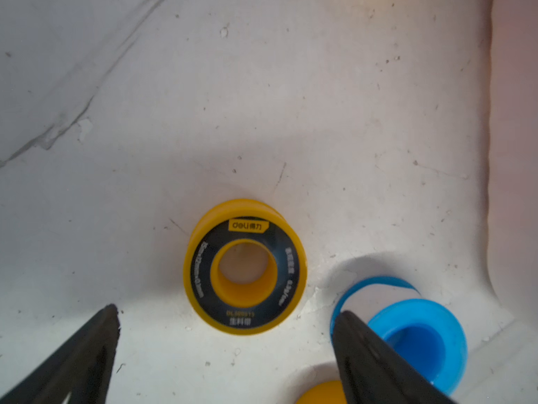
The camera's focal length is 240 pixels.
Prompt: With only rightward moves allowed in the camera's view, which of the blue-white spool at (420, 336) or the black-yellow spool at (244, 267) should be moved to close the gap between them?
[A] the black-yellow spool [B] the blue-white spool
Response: [A] the black-yellow spool

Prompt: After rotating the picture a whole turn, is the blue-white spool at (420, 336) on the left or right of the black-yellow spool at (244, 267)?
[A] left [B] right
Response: [B] right

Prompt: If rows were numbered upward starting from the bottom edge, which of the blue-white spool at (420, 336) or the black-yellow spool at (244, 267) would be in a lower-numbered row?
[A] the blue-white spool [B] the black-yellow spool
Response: [A] the blue-white spool

